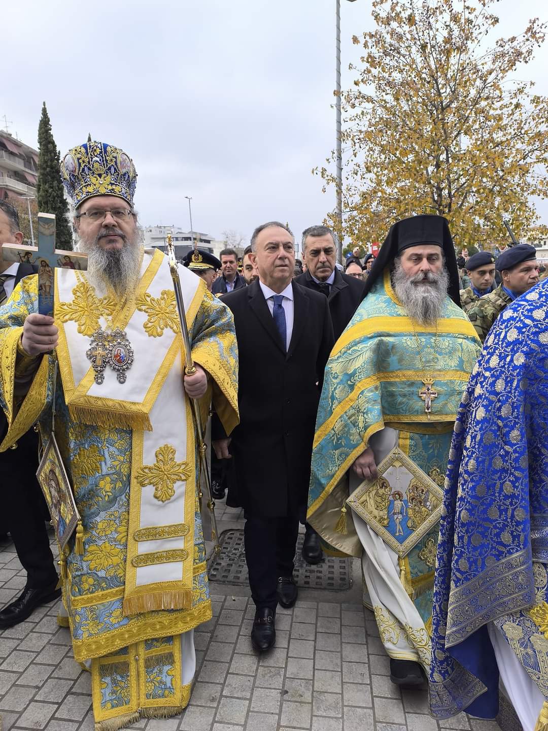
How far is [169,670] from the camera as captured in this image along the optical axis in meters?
2.40

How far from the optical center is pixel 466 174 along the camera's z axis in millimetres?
10539

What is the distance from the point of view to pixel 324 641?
283cm

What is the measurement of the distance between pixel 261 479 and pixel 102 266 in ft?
4.76

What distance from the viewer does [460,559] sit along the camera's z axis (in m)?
1.52

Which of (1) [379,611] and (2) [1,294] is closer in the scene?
(1) [379,611]

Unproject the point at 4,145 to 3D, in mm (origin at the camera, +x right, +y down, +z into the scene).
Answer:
(-27538, -22451, 51875)

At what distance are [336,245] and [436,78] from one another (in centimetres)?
837

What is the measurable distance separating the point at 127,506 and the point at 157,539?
0.21m

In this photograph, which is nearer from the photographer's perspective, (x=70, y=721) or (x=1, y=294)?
(x=70, y=721)

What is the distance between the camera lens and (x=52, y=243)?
176 centimetres

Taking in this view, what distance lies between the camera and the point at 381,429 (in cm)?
268

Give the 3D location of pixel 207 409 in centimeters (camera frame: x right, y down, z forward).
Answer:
(-36, 24, 273)

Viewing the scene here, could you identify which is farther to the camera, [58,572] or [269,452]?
[58,572]

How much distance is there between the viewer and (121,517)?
2309mm

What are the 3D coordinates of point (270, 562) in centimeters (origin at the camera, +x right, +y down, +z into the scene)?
(-2, 113, 293)

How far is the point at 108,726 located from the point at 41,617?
1.09 m

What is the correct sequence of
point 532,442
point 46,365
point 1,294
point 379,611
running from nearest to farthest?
point 532,442 < point 46,365 < point 379,611 < point 1,294

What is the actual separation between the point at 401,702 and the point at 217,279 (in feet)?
21.2

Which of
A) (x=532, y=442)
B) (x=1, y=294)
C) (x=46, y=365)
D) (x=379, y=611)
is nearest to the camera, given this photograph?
(x=532, y=442)

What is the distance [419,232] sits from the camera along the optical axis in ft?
9.25

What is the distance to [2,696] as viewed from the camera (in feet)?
8.05

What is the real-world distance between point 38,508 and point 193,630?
129 cm
